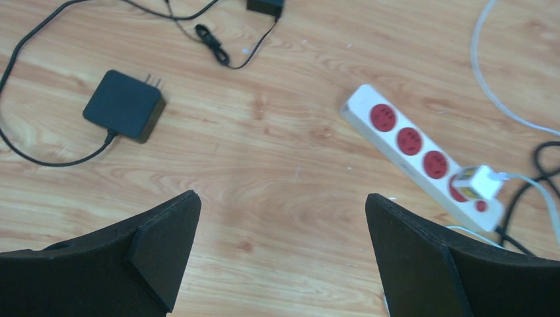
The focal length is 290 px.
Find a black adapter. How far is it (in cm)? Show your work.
Location: (125, 105)
Endpoints: (113, 131), (138, 80)
Span in the image = sqrt((138 - 113)^2 + (131 - 80)^2) = 57 px
Real span ≈ 6.2 cm
Depth = focal length * real span / span in the image = 290 * 6.2 / 57 = 31.5 cm
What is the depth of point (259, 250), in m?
0.33
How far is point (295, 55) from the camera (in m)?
0.38
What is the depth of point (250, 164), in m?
0.35
